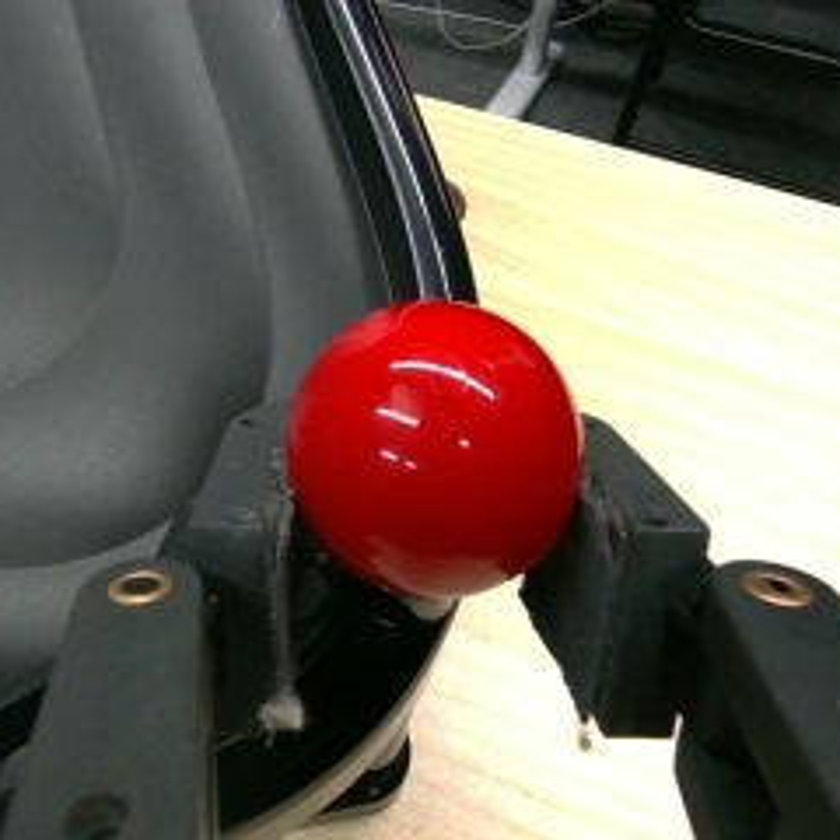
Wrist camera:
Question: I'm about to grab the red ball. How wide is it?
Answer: 33 mm

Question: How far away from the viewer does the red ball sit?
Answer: 80 mm

